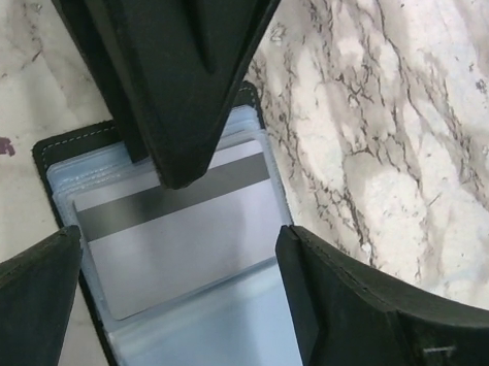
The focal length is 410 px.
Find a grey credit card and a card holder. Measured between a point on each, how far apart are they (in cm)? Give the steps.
Grey credit card: at (161, 243), depth ≈ 17.1 cm
Card holder: at (182, 287), depth ≈ 18.1 cm
Difference in the image plane ≈ 2.3 cm
Depth difference = 18.1 - 17.1 = 1.0 cm
Straight-line distance = √(difference in the image plane² + depth difference²) = √(2.3² + 1.0²) = 2.5 cm
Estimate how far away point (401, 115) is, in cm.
23.0
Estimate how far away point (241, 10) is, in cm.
10.8
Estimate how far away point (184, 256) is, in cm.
17.5
